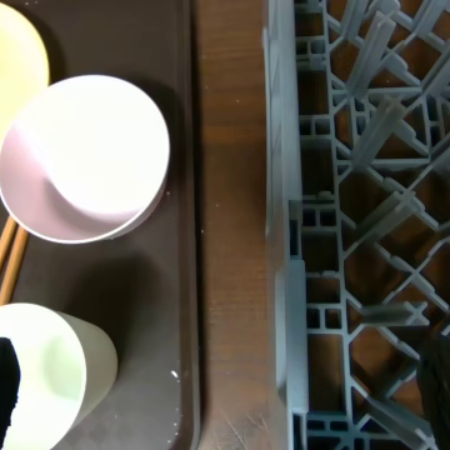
The end effector points straight at the grey rack at column 440, row 98 after shifting 16 cm to the right and 3 cm up.
To reach the pink bowl at column 84, row 155, the hand has to go left.
Looking down the gripper's axis, the fingertips are behind the grey rack at column 440, row 98 by 22 cm.
